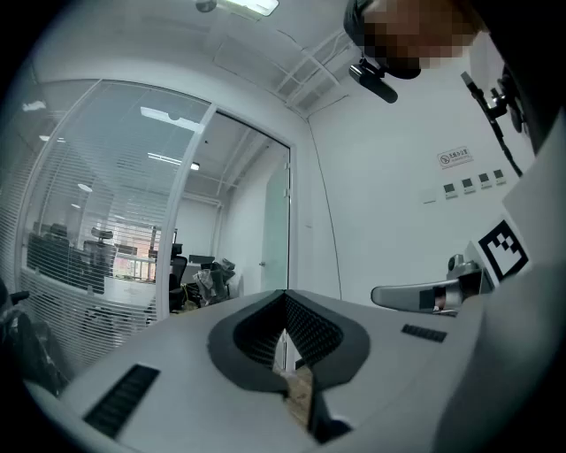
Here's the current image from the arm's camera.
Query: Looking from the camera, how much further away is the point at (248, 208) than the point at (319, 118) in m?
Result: roughly 1.54 metres
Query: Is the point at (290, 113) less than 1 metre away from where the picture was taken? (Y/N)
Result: N
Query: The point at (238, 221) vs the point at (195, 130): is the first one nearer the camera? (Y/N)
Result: N
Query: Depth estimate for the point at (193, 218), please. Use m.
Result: roughly 4.09 metres
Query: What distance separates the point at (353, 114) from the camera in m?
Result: roughly 1.16 metres
